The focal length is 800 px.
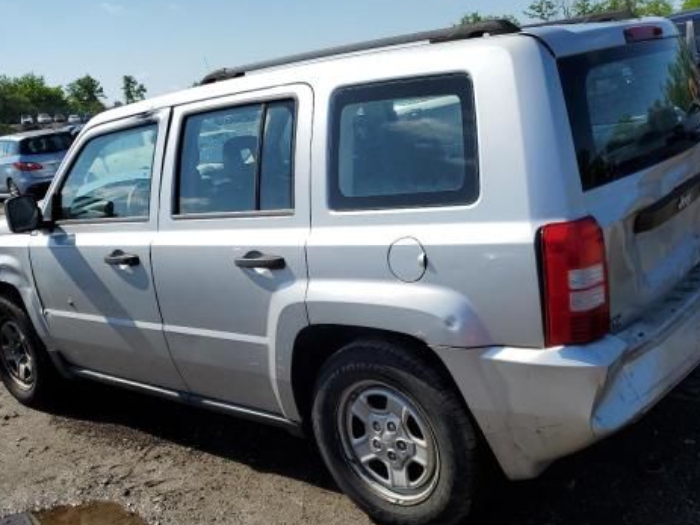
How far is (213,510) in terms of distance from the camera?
12.6 feet

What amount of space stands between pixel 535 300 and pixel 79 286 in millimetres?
2815

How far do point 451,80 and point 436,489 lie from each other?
159 centimetres

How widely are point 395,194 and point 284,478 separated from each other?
175 cm

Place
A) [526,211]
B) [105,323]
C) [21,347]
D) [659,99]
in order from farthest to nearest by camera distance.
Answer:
1. [21,347]
2. [105,323]
3. [659,99]
4. [526,211]

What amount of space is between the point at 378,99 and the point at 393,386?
1135mm

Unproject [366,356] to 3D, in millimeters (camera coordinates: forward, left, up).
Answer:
(3162, -66, -374)

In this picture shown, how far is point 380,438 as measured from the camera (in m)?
3.31

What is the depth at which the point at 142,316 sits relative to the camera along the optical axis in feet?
13.6

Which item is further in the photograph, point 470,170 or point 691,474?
point 691,474

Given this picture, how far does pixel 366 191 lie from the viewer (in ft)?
10.4

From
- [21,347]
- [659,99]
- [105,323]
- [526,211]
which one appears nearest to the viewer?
[526,211]

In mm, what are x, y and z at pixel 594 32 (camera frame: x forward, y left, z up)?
(3072, -932, 873)

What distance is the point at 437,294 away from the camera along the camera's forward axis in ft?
9.51

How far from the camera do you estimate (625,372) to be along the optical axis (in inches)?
110

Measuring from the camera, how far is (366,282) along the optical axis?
309cm

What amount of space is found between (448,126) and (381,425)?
1.25m

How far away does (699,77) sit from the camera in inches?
151

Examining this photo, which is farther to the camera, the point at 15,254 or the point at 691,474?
the point at 15,254

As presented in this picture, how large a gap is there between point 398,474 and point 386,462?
7 centimetres

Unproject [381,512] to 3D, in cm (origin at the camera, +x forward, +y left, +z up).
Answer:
(336, -14, -107)

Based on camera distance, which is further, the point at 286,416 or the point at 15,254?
the point at 15,254

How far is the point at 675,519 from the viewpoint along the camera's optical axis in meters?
3.19
